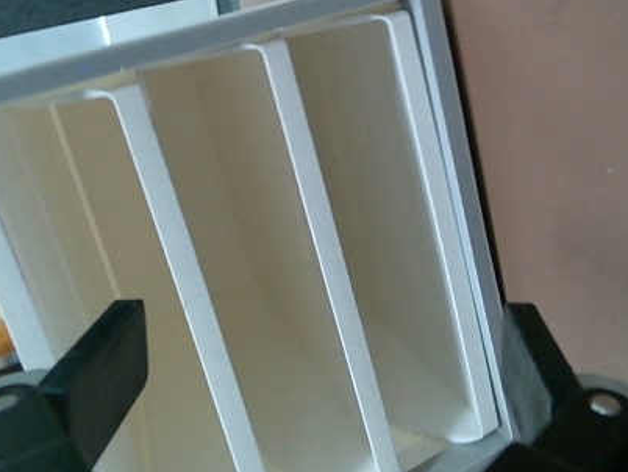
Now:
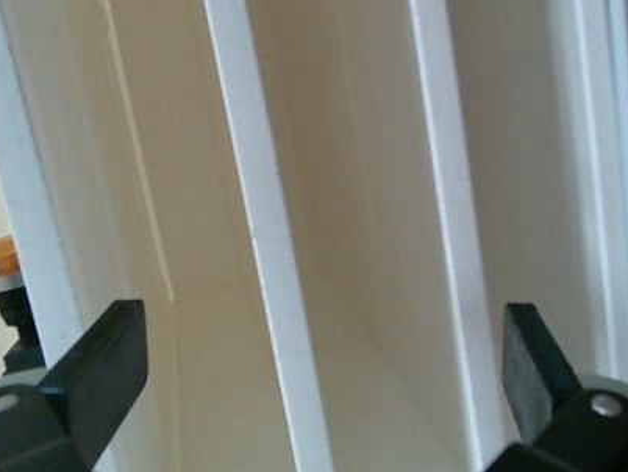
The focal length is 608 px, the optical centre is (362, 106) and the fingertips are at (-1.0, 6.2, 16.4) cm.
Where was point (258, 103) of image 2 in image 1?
[174, 205]
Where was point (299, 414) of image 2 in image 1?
[230, 421]
